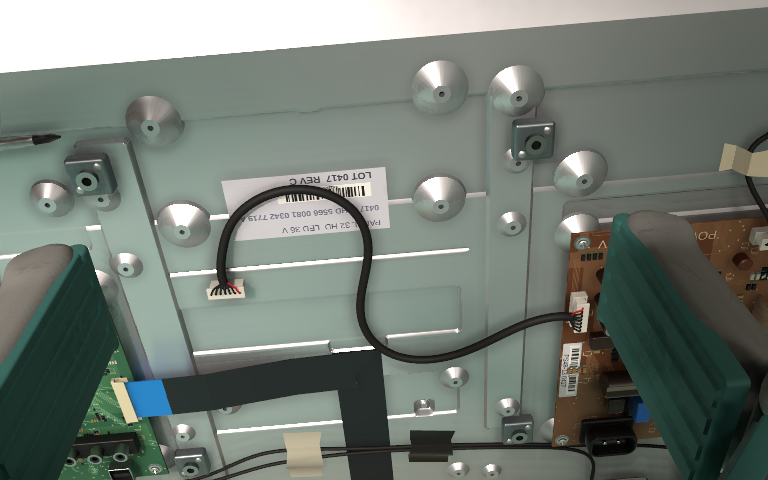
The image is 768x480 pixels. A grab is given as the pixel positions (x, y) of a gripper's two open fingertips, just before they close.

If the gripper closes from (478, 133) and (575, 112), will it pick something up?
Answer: Yes

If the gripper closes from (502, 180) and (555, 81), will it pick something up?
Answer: No

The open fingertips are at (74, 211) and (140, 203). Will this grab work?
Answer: No

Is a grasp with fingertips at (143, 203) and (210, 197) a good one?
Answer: No

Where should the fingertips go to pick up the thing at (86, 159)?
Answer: [[53, 185], [139, 179]]

